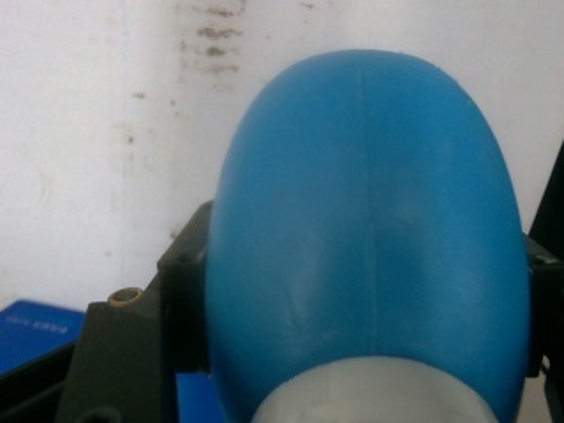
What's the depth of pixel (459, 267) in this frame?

Estimated at 0.063 m.

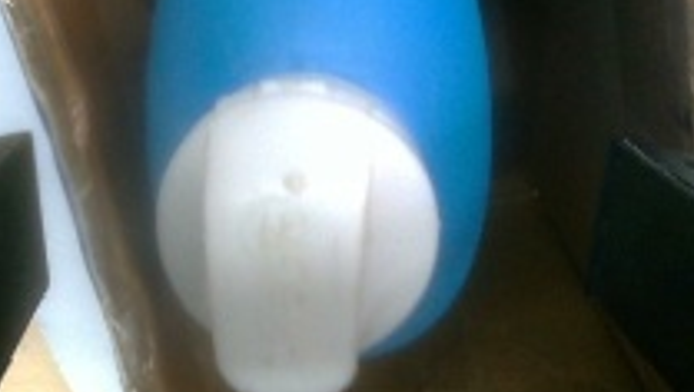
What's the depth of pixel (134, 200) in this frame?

Estimated at 0.125 m.

